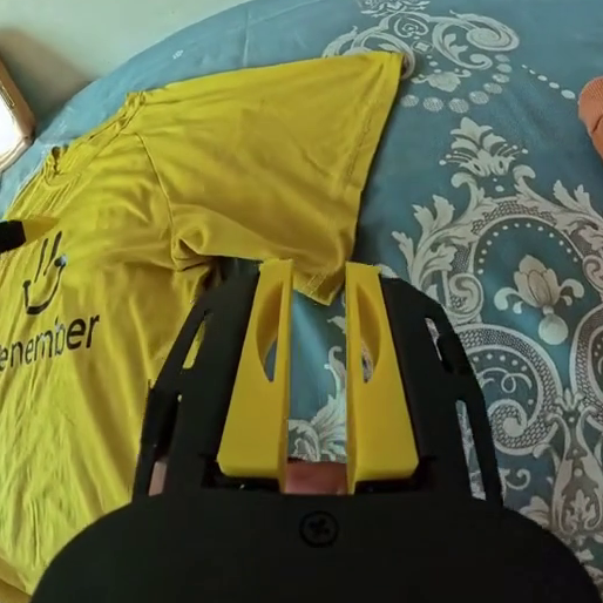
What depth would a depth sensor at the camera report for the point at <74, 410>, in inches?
13.4 in
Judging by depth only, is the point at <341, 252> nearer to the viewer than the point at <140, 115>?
yes
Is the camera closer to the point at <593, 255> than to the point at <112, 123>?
yes
